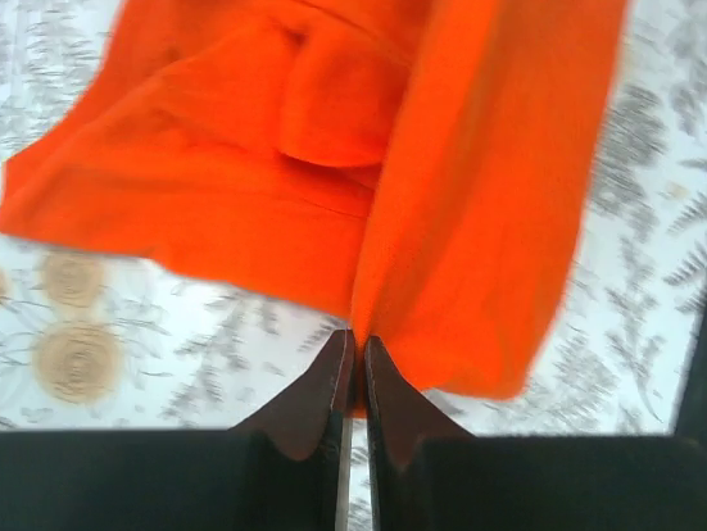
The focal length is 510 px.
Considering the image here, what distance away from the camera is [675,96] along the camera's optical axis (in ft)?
0.99

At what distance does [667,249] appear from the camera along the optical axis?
0.984 ft

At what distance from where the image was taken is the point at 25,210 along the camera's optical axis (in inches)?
8.94

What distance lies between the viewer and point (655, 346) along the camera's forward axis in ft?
0.98

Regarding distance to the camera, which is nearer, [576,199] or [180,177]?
[180,177]

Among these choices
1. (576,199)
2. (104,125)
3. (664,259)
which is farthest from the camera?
(664,259)

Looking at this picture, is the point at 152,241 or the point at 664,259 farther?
the point at 664,259

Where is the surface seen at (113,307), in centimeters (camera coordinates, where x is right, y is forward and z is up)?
(-11.7, 24.6, -2.0)

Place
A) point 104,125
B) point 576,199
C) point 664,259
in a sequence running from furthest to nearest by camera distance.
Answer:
point 664,259, point 576,199, point 104,125

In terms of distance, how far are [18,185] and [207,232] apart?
8.7cm

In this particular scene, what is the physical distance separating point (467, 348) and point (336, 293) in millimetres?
70

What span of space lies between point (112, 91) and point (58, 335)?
0.388 feet

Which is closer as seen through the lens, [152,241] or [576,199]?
[152,241]

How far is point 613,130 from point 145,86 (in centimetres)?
25.6

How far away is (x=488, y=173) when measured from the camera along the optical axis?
249 millimetres

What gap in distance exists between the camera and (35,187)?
0.733 ft

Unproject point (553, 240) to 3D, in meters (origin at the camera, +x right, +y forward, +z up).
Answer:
(0.106, 0.266, 0.013)

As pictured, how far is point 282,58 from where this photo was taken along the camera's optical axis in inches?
9.56

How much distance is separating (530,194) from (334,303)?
11.6cm

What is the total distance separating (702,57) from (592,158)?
113mm

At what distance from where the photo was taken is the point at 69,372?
242 mm

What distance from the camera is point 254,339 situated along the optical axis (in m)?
0.26

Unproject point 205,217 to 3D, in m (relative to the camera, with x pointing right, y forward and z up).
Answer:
(-0.069, 0.238, 0.022)
